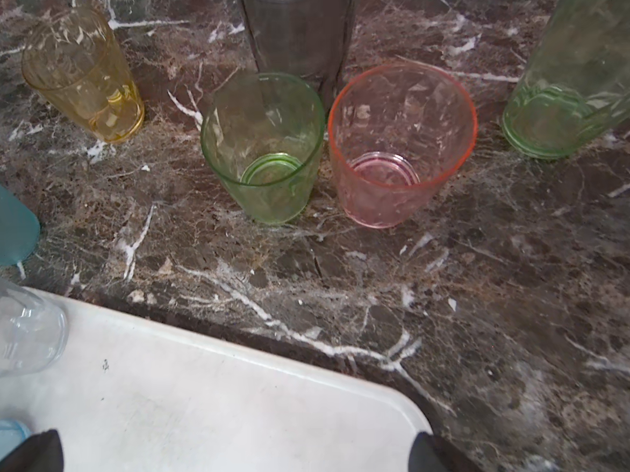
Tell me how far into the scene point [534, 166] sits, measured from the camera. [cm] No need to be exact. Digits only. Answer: 33
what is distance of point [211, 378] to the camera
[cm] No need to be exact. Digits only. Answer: 27
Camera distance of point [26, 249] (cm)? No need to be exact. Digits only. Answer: 30
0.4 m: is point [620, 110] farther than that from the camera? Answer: No.
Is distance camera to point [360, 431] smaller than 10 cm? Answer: No.
